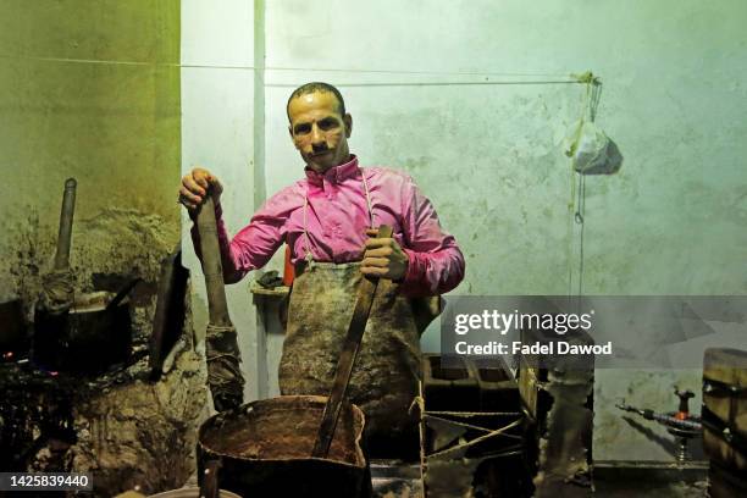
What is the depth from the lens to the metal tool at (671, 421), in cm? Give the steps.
Edges: (622, 401), (688, 459)
Physical size across the line of sight ≈ 23.6 cm
Apparent size = √((688 − 622)² + (459 − 401)²) = 88 px
Focal length ≈ 550 px
Depth = focal length × physical size / apparent size = 550 × 23.6 / 88 = 147.5 cm
